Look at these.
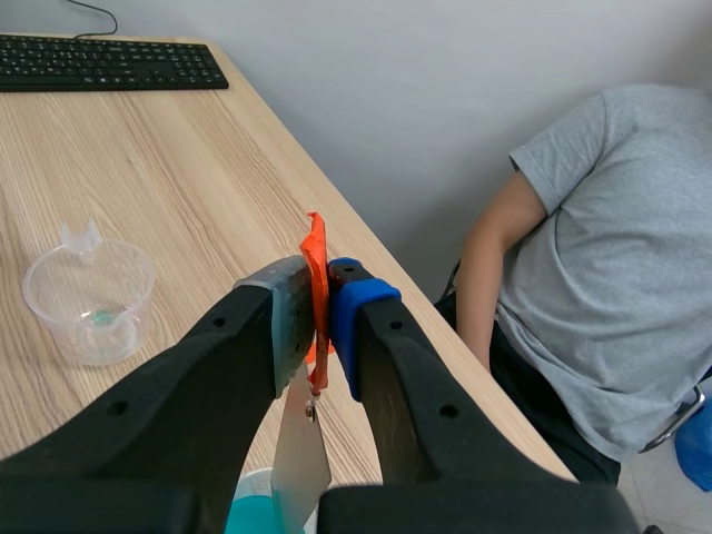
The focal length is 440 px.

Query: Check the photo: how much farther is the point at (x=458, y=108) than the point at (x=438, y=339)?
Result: roughly 31.6 cm
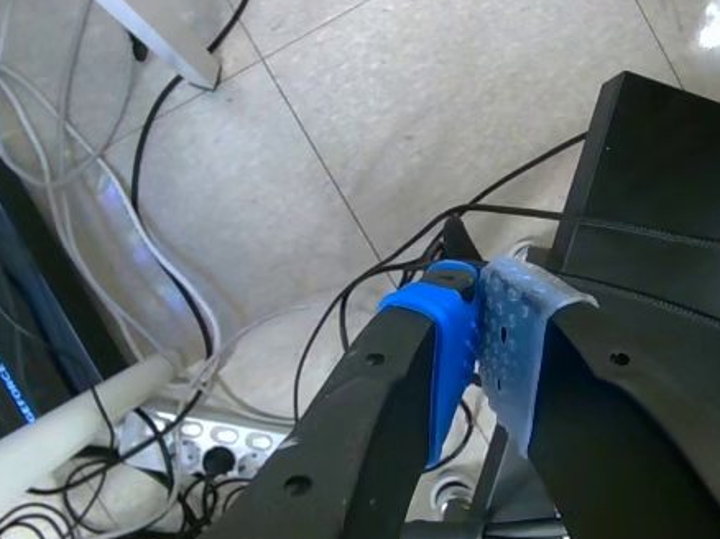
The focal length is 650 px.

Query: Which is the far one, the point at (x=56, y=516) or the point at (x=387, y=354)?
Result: the point at (x=56, y=516)
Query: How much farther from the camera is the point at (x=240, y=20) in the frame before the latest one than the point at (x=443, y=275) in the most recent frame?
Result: 66.4 cm
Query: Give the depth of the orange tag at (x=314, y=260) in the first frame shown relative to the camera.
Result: roughly 11.8 cm
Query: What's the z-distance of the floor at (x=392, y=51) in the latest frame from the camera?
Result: roughly 79.6 cm
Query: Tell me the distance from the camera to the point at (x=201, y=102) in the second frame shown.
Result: roughly 80.7 cm
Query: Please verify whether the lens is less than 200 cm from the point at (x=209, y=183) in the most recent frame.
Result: yes
